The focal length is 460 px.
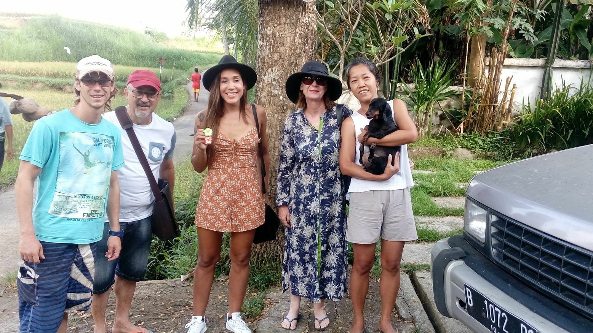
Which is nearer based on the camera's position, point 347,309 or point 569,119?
point 347,309

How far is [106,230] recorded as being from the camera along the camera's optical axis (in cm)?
276

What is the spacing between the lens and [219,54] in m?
6.07

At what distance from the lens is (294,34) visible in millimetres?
3714

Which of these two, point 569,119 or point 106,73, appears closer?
point 106,73

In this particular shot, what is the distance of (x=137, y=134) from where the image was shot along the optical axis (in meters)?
2.92

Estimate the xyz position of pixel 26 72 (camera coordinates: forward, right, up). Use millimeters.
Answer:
(4776, -2783, 977)

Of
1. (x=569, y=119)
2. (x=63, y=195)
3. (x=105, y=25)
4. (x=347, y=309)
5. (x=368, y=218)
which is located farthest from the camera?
(x=569, y=119)

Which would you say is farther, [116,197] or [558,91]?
[558,91]

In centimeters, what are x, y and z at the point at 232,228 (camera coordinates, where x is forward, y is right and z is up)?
(299, -41, -40)

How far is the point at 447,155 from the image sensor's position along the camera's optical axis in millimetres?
8217

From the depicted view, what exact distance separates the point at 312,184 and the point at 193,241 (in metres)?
1.88

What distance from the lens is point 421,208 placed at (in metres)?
5.46

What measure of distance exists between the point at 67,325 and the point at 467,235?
9.69 ft

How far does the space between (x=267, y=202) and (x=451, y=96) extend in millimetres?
6449

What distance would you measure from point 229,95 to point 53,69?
2.78 m

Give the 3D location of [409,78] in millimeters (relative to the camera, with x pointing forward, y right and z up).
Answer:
(9699, 2416, 1888)

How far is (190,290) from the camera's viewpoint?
3.98m

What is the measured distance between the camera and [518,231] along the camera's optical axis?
6.81ft

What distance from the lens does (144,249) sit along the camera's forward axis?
9.97 ft

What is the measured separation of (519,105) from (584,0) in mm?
2212

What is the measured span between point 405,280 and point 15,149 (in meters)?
4.22

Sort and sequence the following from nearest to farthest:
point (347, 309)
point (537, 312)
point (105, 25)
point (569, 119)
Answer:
1. point (537, 312)
2. point (347, 309)
3. point (105, 25)
4. point (569, 119)
